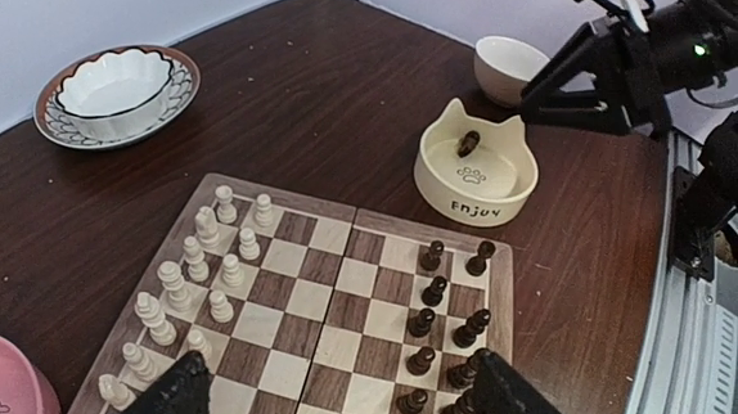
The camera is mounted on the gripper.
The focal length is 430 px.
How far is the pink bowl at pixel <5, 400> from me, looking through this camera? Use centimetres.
Roughly 21.7 cm.
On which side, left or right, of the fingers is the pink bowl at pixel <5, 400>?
Left.
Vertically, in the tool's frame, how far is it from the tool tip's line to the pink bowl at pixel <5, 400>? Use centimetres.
Down: 16.9 cm.
